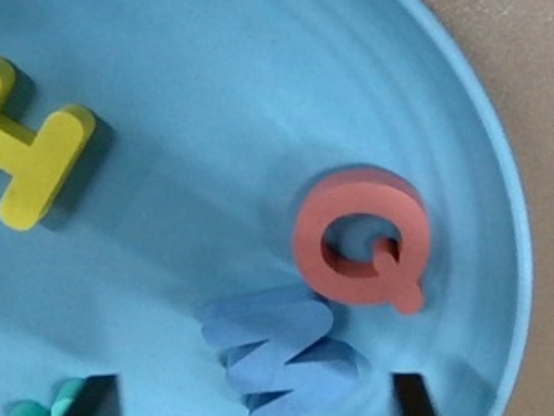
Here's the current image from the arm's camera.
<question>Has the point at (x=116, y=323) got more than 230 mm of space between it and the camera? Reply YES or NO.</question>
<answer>NO</answer>
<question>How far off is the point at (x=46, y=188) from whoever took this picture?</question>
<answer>159 mm</answer>
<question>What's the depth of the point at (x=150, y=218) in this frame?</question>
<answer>172 mm</answer>
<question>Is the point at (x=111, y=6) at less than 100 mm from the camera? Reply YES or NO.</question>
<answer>NO</answer>
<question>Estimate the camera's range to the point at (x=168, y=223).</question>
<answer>172 mm</answer>
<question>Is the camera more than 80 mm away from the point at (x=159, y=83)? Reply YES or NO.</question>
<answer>YES</answer>
